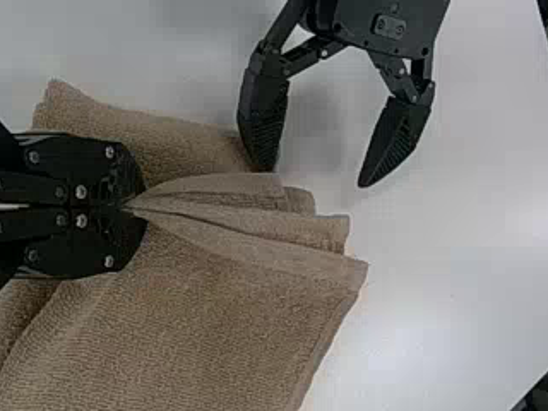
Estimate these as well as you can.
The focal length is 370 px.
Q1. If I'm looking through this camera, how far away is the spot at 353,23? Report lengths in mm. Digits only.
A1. 223

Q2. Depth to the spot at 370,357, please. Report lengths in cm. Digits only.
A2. 34.5

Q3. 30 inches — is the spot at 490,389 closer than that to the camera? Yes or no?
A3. yes

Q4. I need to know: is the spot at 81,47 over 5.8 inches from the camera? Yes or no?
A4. yes

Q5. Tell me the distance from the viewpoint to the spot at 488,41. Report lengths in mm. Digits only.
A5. 442

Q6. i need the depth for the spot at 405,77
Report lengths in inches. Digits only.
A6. 10.6

